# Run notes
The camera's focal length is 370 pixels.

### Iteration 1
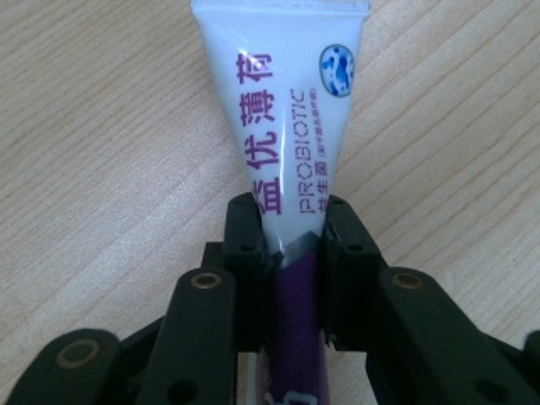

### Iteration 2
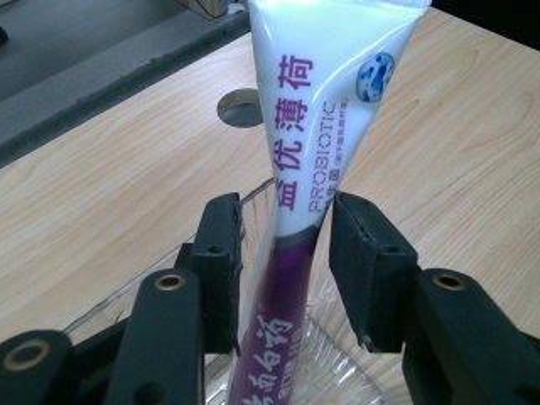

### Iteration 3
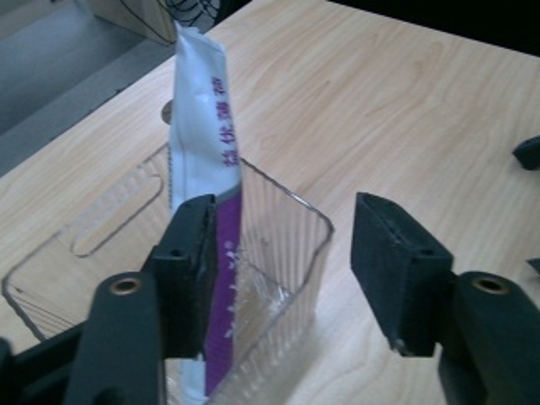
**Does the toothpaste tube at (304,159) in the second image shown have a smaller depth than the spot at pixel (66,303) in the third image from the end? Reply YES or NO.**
YES

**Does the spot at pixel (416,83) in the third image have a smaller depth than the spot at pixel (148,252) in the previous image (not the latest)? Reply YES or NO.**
NO

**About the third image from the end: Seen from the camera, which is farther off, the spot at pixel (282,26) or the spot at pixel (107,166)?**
spot at pixel (107,166)

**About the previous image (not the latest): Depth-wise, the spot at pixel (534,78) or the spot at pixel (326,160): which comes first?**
spot at pixel (326,160)

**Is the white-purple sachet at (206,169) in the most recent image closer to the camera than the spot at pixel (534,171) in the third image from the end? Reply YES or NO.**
NO

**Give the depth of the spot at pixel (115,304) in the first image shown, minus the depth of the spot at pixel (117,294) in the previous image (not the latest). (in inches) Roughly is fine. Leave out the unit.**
-4

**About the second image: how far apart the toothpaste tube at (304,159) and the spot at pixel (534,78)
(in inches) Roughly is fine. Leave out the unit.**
14

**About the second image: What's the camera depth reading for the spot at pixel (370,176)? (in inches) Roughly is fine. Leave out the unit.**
11

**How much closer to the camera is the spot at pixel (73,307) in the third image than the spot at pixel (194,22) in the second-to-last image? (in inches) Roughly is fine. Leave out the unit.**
52

